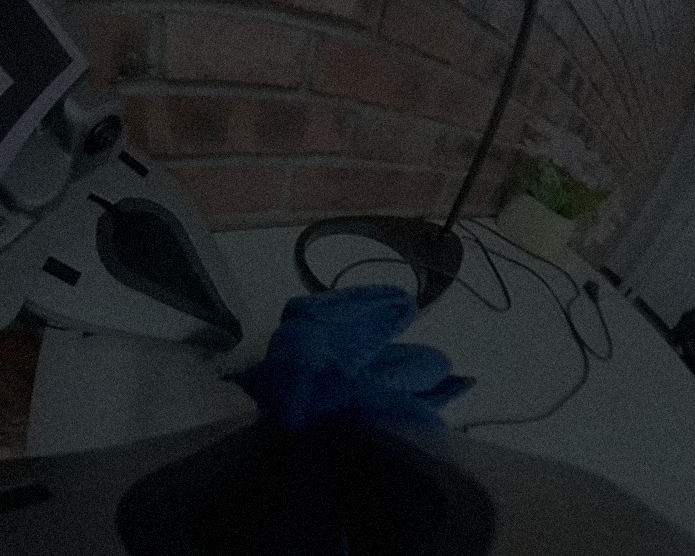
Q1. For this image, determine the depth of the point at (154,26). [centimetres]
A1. About 11.9 centimeters

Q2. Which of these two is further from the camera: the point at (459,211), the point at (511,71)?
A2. The point at (459,211)

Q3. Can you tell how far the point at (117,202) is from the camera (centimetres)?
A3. About 8.4 centimeters

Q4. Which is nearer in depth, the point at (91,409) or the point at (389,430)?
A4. The point at (389,430)

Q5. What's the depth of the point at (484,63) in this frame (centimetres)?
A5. About 26.9 centimeters

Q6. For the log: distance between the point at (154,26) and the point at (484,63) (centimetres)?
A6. About 34.4 centimeters

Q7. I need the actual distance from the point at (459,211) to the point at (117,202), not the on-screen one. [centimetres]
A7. About 31.6 centimeters

